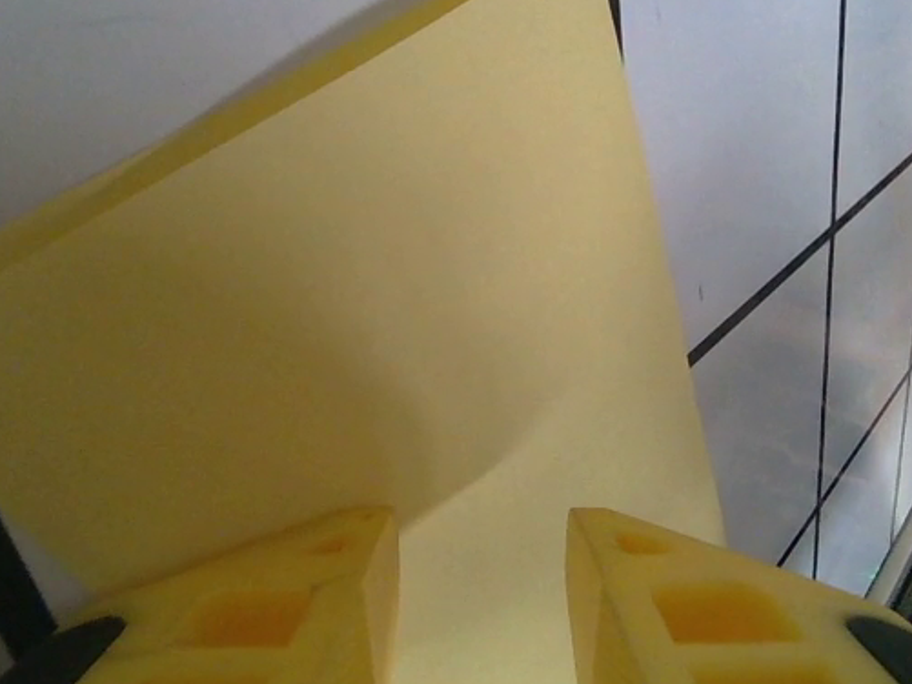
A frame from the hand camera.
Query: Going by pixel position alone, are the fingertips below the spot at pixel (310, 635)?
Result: no
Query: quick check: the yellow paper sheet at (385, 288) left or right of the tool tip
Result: left
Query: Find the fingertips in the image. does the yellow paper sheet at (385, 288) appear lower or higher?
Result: higher
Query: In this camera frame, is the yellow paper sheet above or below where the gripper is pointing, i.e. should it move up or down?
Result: up
